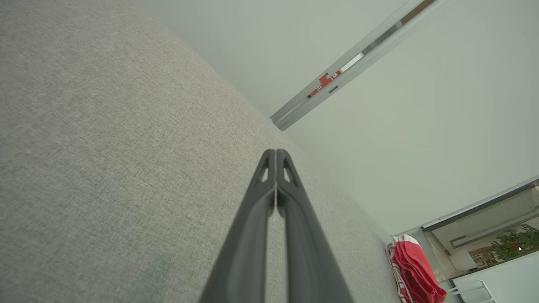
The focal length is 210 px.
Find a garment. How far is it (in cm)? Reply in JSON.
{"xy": [414, 269], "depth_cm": 43.8}
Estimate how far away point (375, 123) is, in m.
0.770
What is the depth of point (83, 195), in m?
0.138
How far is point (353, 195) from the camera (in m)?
0.994
